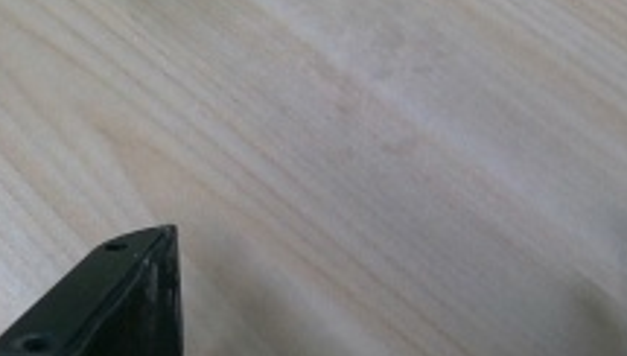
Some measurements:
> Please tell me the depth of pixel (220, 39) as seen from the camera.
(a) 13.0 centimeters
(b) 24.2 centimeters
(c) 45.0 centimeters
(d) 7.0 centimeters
a
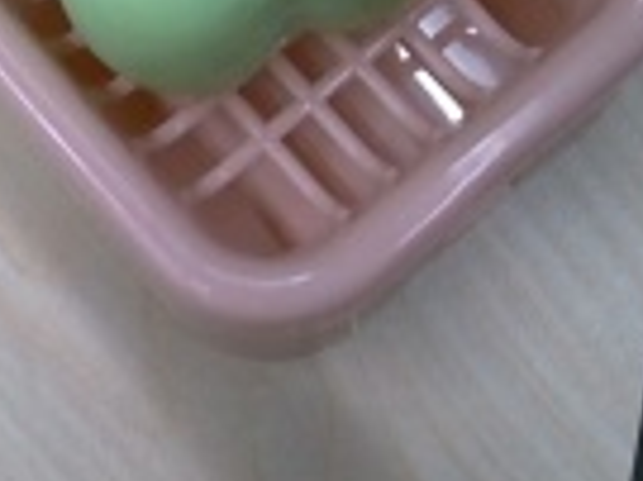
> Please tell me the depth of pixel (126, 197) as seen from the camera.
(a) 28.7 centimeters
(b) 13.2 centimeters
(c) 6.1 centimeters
b
